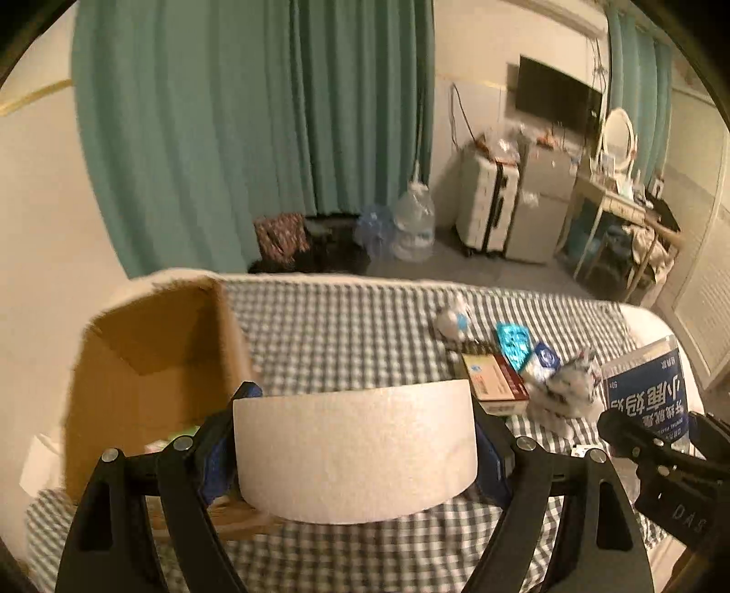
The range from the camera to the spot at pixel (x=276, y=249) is 1.511 meters.
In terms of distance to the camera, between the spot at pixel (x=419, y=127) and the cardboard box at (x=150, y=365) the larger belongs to the spot at pixel (x=419, y=127).
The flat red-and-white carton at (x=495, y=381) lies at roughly 0.302 meters from the camera.
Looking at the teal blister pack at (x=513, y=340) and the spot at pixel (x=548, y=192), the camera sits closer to the teal blister pack at (x=513, y=340).
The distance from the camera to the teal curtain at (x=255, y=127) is 1.129 meters.
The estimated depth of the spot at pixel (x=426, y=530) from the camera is 0.226 meters.
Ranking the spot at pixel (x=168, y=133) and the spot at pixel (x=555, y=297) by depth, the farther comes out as the spot at pixel (x=168, y=133).
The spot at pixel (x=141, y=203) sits 0.566 meters from the camera.
